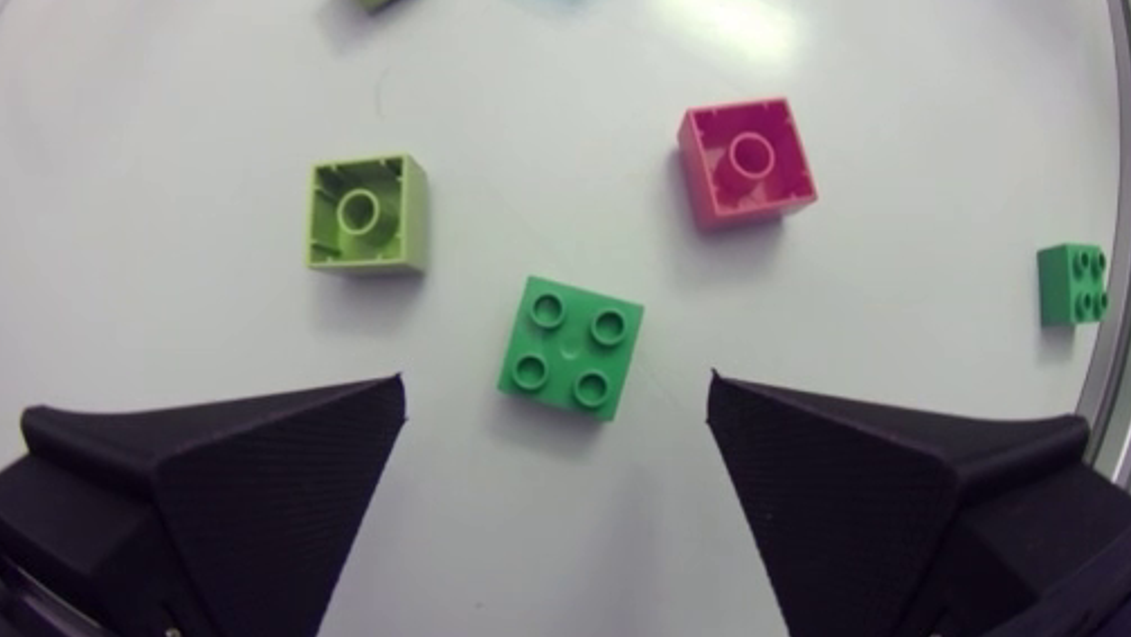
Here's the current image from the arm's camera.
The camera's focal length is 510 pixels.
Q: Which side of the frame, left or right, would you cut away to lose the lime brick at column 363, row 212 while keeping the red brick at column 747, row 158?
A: left
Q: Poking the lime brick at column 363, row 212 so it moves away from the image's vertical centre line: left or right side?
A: right
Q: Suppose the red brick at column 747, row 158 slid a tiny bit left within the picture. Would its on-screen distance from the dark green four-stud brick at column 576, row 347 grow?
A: no
